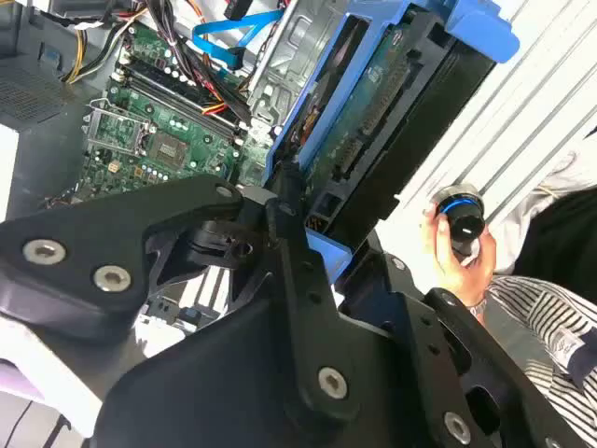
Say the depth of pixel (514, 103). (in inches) 17.4 in
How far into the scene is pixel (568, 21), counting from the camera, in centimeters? 39.9 cm
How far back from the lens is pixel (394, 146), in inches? 4.3 in
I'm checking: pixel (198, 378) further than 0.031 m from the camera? Yes
